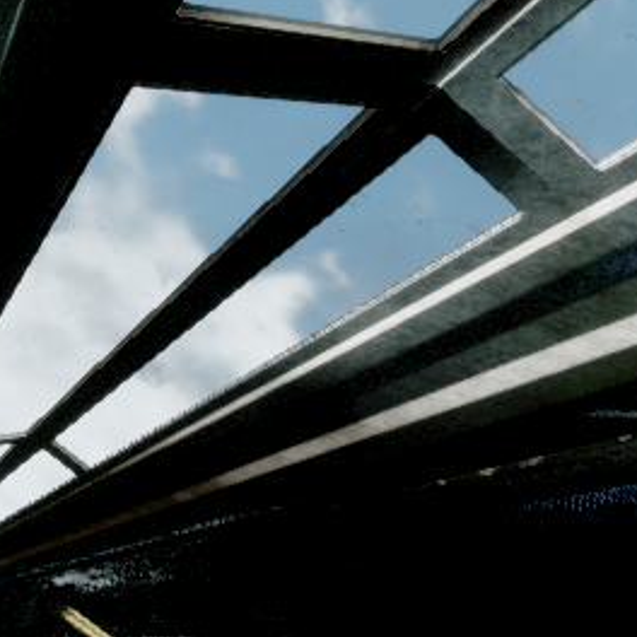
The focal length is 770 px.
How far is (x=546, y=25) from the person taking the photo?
148 centimetres

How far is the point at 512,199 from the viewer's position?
70.8 inches

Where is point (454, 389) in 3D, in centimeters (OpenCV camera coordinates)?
(39, 21, 240)

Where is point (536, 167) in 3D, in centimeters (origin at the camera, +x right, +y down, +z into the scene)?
(45, -32, 171)

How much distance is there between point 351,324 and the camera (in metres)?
2.38

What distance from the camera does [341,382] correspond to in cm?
263

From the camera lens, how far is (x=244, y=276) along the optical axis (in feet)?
7.93

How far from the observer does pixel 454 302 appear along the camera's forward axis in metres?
2.12

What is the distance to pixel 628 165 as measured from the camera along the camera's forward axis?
1.63 m

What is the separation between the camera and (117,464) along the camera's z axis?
415 centimetres

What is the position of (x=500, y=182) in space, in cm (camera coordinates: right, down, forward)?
(39, -31, 178)

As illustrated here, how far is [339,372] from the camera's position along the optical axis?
2594 millimetres
